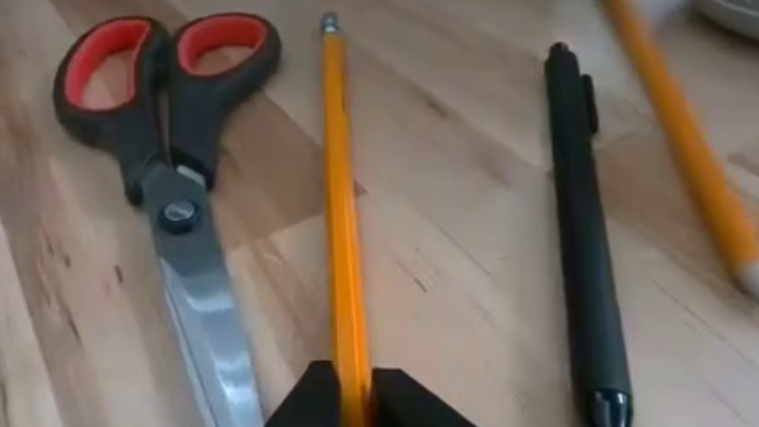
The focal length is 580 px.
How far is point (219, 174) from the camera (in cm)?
16.3
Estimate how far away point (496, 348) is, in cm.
12.2
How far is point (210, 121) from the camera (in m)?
0.169
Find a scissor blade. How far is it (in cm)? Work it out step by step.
Position in the image: (196, 277)
Opposite edges: (175, 320), (234, 304)
Size in the image = sqrt((234 - 175)**2 + (320 - 304)**2) = 61 px
Real size ~ 1.3 cm
Distance = focal length * real size / size in the image = 580 * 1.3 / 61 = 12.4 cm
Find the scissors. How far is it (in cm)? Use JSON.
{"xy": [169, 167], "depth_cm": 15.5}
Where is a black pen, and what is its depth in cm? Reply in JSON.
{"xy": [600, 365], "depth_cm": 11.0}
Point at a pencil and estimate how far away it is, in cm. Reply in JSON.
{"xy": [348, 309], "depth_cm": 12.0}
